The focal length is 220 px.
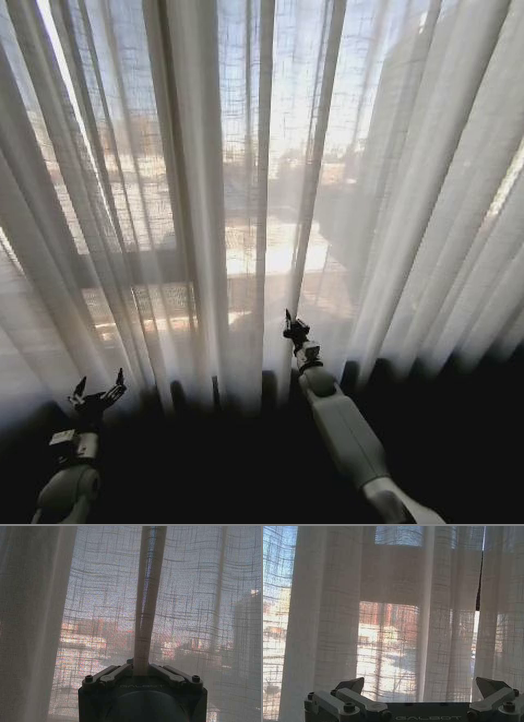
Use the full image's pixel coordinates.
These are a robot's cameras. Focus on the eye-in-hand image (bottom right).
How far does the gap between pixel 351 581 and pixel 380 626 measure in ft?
0.808

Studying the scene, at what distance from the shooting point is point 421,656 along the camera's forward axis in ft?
3.346

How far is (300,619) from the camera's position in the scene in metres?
1.075

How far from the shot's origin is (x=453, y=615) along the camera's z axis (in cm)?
103.7

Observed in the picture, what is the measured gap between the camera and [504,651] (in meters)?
0.916

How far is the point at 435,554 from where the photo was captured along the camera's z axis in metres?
1.017

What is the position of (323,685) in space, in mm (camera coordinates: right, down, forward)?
(-305, 268, 982)

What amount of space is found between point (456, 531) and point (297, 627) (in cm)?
88.2

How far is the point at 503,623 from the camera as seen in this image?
3.096 ft

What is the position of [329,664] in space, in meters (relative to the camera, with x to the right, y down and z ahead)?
(-0.282, 0.179, 0.993)

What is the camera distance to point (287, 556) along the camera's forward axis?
1.110 metres

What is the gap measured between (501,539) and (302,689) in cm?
117.8

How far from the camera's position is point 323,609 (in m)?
0.994

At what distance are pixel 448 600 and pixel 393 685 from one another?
0.469 meters
